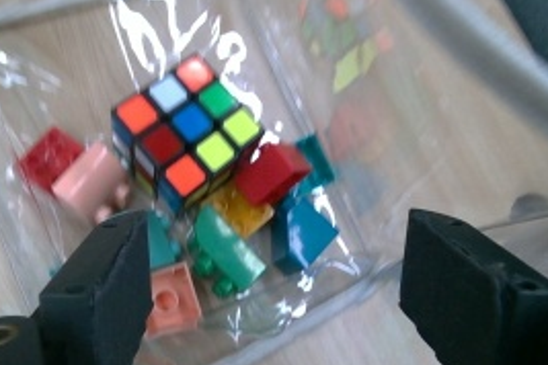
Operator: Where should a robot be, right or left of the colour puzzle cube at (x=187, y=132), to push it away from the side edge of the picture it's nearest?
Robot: left
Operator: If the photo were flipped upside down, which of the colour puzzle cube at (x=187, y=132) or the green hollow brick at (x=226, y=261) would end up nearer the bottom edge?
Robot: the colour puzzle cube
